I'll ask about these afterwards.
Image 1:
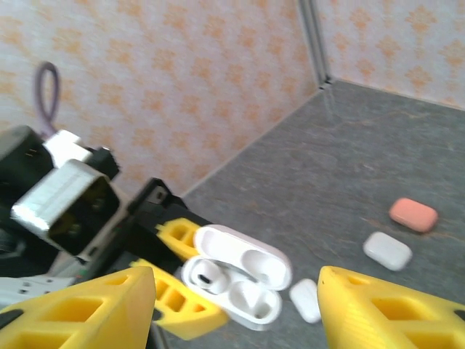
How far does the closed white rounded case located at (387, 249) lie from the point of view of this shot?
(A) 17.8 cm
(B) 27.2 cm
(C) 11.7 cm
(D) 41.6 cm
D
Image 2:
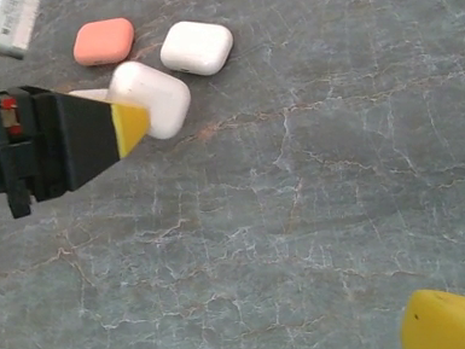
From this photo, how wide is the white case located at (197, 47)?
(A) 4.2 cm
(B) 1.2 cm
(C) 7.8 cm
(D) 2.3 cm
A
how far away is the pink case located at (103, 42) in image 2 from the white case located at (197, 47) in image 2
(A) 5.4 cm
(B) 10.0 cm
B
